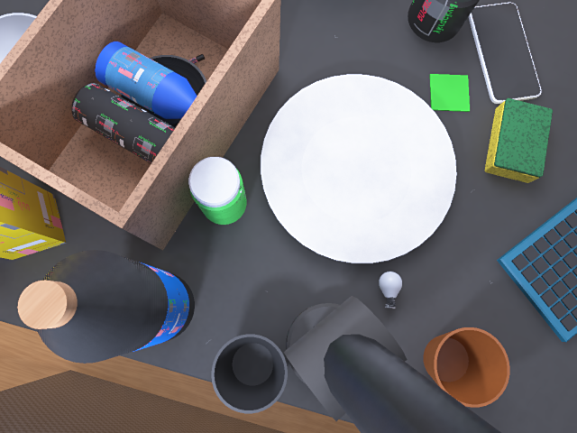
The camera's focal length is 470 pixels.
Query: Report the depth value at the spot at pixel column 255, row 258. Use mm.
Result: ~612 millimetres
Query: Estimate depth: the can @ column 121, row 121. Use mm.
Result: ~552 millimetres
Query: how far the plate @ column 358, row 169 from the can @ column 121, row 121
Use mm.
Result: ~309 millimetres
Query: Distance between the spot at pixel column 176, row 246 and the bottle @ column 144, row 81 please
Use mm.
Result: ~210 millimetres
Query: For this image, determine the depth of the bottle @ column 144, row 81. Use mm.
Result: ~557 millimetres
Query: Depth of the sponge @ column 518, row 141 from the viewer in mm?
Result: ~619 millimetres
